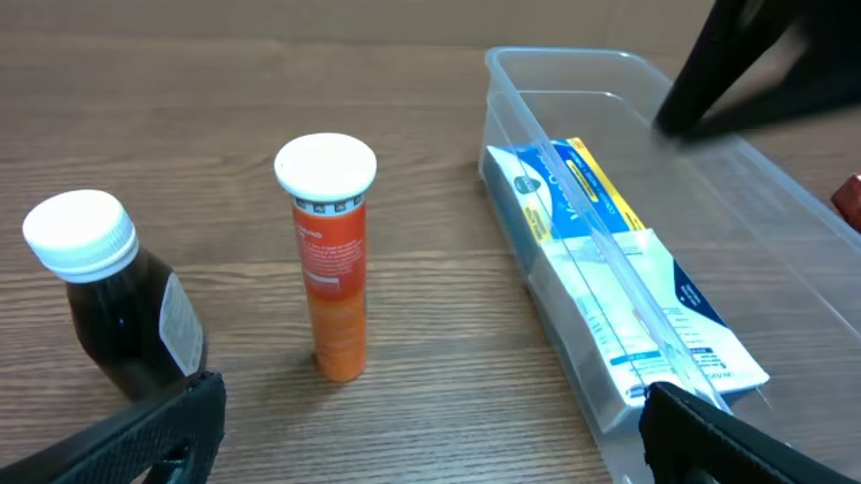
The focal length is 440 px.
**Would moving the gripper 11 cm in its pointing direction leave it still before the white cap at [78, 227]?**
No

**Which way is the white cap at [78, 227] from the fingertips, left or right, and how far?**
Left by 4.8 in

